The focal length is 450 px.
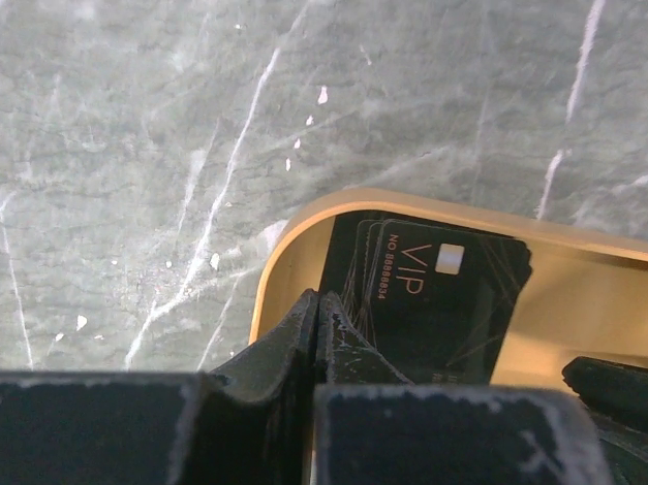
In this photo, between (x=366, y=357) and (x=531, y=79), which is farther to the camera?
(x=531, y=79)

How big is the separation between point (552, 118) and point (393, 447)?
0.185m

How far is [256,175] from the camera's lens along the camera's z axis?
184 mm

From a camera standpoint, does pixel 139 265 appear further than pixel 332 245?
Yes

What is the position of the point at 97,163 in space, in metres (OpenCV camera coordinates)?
(-0.091, -0.032, 0.182)

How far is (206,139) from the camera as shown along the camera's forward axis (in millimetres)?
180

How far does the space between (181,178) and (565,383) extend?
19.9 centimetres

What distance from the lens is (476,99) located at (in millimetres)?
177

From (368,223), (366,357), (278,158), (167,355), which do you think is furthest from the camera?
(167,355)

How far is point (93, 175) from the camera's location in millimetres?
184

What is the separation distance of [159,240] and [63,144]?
0.172 feet

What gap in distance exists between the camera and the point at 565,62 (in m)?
0.174

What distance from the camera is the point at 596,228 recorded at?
7.59 inches

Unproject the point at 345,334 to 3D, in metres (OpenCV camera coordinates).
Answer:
(0.005, 0.021, 0.102)

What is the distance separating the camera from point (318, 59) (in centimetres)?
17.3

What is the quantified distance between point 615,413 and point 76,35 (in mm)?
253

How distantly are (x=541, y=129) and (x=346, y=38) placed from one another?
3.44 inches

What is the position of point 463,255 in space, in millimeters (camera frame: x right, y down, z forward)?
(51, 5, 160)

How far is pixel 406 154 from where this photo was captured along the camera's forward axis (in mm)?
183

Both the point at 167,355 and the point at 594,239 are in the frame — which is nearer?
the point at 594,239

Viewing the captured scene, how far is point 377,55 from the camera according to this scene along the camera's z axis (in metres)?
0.172

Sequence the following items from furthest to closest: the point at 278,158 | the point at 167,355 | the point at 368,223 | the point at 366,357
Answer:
the point at 167,355 → the point at 278,158 → the point at 368,223 → the point at 366,357

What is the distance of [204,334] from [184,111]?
97 mm
